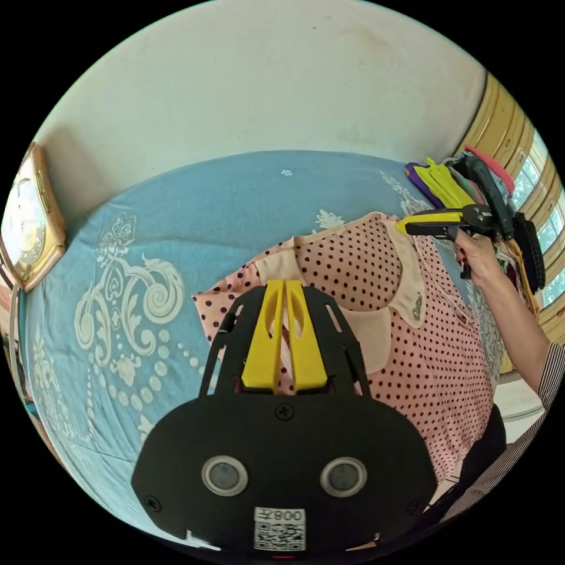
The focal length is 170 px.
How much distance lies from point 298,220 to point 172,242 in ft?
0.74

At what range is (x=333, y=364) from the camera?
0.219 feet

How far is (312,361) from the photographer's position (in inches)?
2.72

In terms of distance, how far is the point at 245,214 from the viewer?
27.6 cm

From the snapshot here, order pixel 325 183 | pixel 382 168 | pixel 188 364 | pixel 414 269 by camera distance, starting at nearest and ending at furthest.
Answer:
pixel 188 364 → pixel 414 269 → pixel 325 183 → pixel 382 168

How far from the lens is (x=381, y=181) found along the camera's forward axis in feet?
1.42

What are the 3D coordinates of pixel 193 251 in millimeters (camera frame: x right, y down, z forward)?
(-143, -57, 235)

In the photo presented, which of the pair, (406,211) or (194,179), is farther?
(406,211)

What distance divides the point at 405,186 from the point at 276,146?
508 mm

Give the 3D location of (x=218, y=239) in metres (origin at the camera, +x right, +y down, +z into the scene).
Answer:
(-0.107, -0.077, 0.249)

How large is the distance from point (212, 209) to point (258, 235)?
110 mm

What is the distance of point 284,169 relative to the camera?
351mm

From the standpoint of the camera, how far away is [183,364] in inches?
6.87

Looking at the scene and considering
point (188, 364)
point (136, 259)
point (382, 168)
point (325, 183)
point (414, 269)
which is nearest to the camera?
point (188, 364)

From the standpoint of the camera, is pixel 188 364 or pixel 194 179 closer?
pixel 188 364

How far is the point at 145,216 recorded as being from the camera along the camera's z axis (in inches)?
9.85

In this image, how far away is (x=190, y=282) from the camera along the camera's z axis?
217 millimetres

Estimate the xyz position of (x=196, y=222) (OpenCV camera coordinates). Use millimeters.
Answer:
(-156, -115, 257)

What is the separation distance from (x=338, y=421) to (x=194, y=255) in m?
0.27

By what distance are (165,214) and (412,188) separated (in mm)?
838

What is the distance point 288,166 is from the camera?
0.36m

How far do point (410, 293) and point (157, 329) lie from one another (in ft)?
1.39

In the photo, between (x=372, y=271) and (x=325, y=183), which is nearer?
(x=372, y=271)
